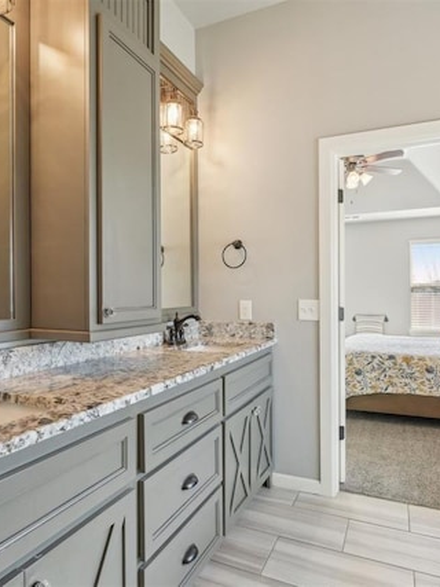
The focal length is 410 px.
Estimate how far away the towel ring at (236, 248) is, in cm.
273.2
